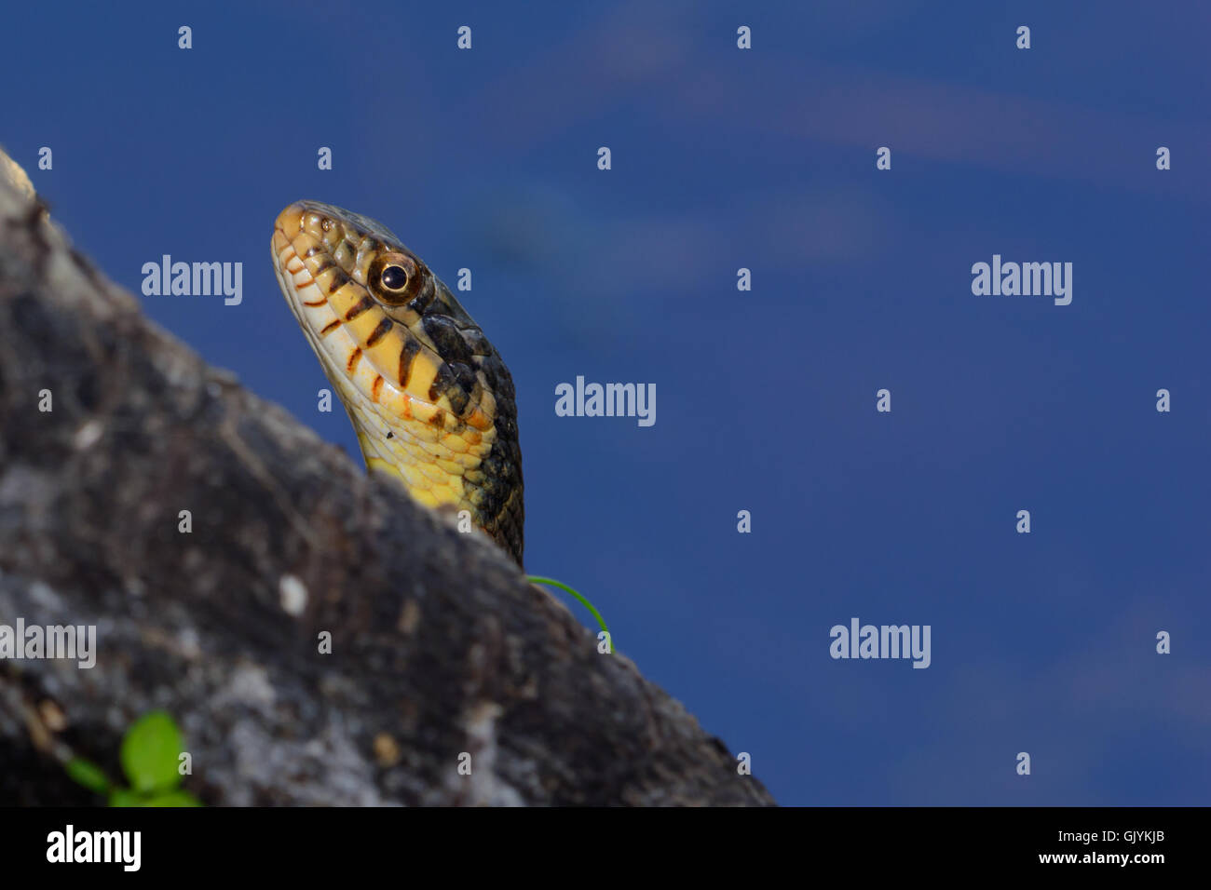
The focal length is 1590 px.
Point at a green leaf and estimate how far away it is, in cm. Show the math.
Pixel: (152, 753)
Edge pixels: (149, 793), (156, 711)
Size in the image = √((156 − 149)² + (793 − 711)²) = 82 px
True size ≈ 1.2 cm
Distance from the camera = focal length × true size / size in the image = 1590 × 1.2 / 82 = 23.3 cm
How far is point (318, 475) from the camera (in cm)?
24.2
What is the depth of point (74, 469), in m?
0.226
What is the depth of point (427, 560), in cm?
24.9
